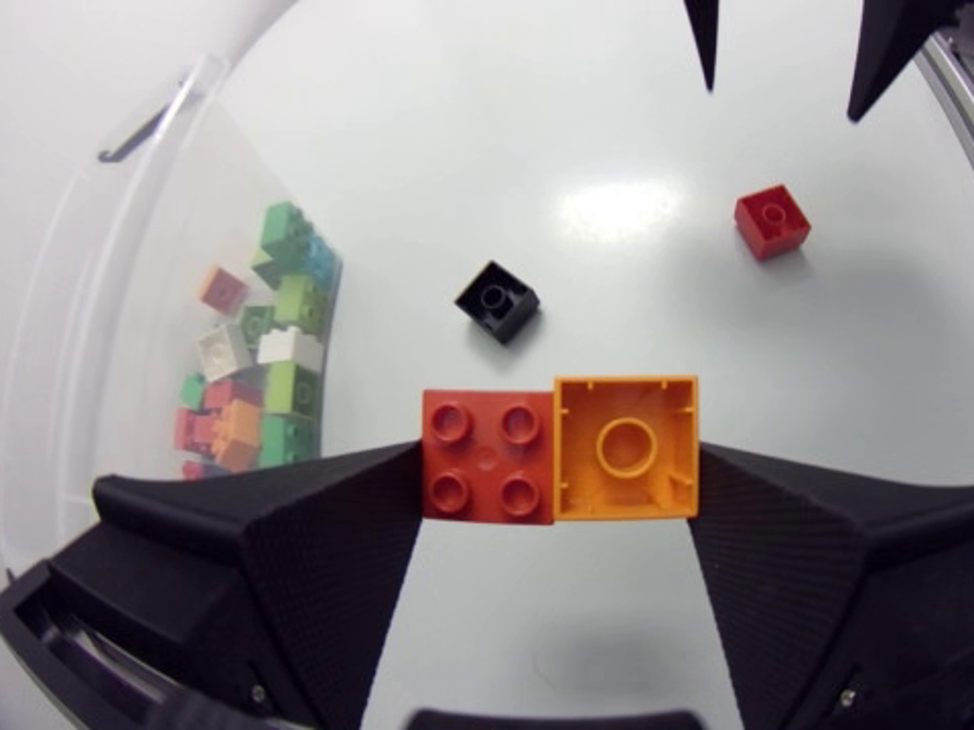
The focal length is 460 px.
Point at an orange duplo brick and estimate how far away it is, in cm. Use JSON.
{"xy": [628, 416], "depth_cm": 10.3}
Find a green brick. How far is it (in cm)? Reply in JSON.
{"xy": [291, 382], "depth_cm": 23.4}
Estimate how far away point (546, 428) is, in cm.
10.3
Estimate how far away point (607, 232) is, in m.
0.263
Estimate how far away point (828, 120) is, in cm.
26.0
